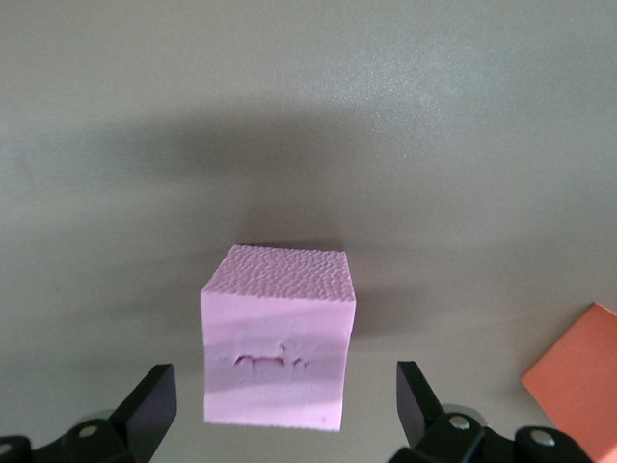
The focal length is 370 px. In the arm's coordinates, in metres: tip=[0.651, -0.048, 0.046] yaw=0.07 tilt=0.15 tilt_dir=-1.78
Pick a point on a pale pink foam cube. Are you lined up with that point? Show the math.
Pale pink foam cube: pixel (280, 306)
Where the gripper would land: (286, 368)
Error right in the picture ≈ -0.001 m
Error up in the picture ≈ 0.035 m
Picture right, in the arm's axes = (cos(yaw), sin(yaw)) = (cos(0.07), sin(0.07)) = (0.998, 0.070)
Picture up, in the arm's axes = (-sin(yaw), cos(yaw)) = (-0.070, 0.998)
Move = error right × picture right + error up × picture up = -0.001 × (0.998, 0.070) + 0.035 × (-0.070, 0.998) = (-0.003, 0.035) m
Target = tip + move = (0.651, -0.048) + (-0.003, 0.035) = (0.648, -0.013) m
Length of the move = √((-0.003)² + 0.035²) = 0.035 m
Lined up (within 0.02 m)? 0.035 ≥ 0.02, so no
